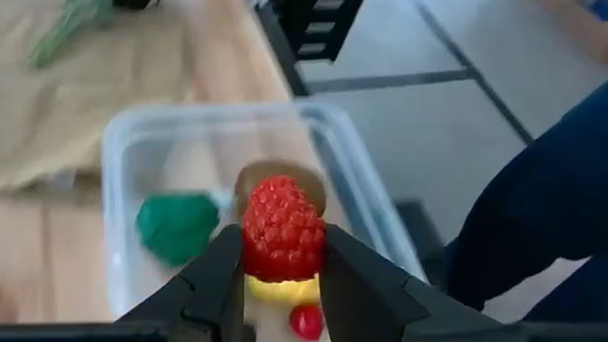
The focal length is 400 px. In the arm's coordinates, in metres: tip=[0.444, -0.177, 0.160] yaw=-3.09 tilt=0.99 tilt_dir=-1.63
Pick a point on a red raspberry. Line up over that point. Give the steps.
Red raspberry: at (283, 229)
Where the gripper would land: (288, 246)
Offset right in the picture ≈ -0.004 m
Offset up in the picture ≈ -0.002 m
Picture right, in the arm's axes = (cos(yaw), sin(yaw)) = (cos(-3.09), sin(-3.09)) = (-0.999, -0.052)
Picture up, in the arm's axes = (-sin(yaw), cos(yaw)) = (0.052, -0.999)
Move = offset right * picture right + offset up * picture up = -0.004 * (-0.999, -0.052) + (-0.002) * (0.052, -0.999) = (0.004, 0.002) m
Goal = tip + move = (0.444, -0.177) + (0.004, 0.002) = (0.448, -0.175) m
Length of the move = sqrt(0.004^2 + 0.002^2) = 0.004 m
Lined up before the move (within 0.02 m)? 0.004 < 0.02, so yes
